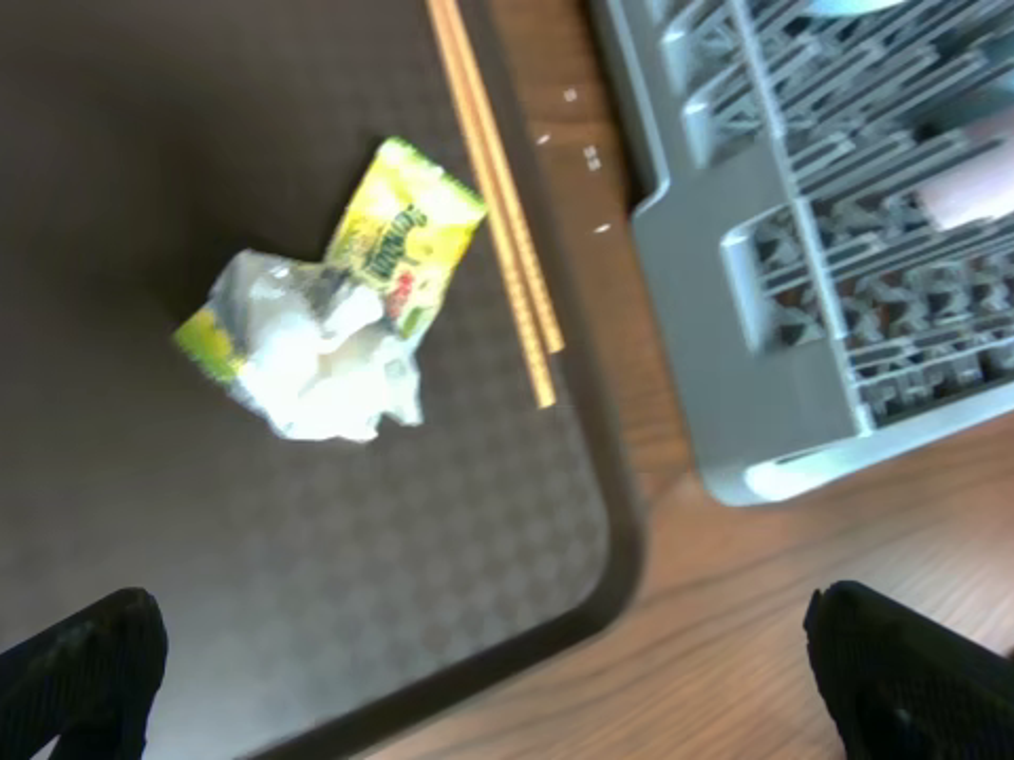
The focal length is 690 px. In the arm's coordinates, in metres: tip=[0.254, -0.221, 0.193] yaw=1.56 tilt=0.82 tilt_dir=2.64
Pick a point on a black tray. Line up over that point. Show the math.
Black tray: pixel (68, 146)
Going straight down, the gripper lands at: (254, 575)
Gap right in the image ≈ -0.085 m
Gap up in the image ≈ 0.160 m
Image right, in the arm's axes = (cos(yaw), sin(yaw)) = (cos(1.56), sin(1.56)) = (0.011, 1.000)
Image up, in the arm's axes = (-sin(yaw), cos(yaw)) = (-1.000, 0.011)
Move = gap right * image right + gap up * image up = -0.085 * (0.011, 1.000) + 0.160 * (-1.000, 0.011) = (-0.161, -0.083) m
New position = tip + move = (0.254, -0.221) + (-0.161, -0.083) = (0.093, -0.304) m
Length of the move = sqrt((-0.161)^2 + (-0.083)^2) = 0.181 m
Lined up before the move (within 0.02 m)? 0.181 >= 0.02, so no
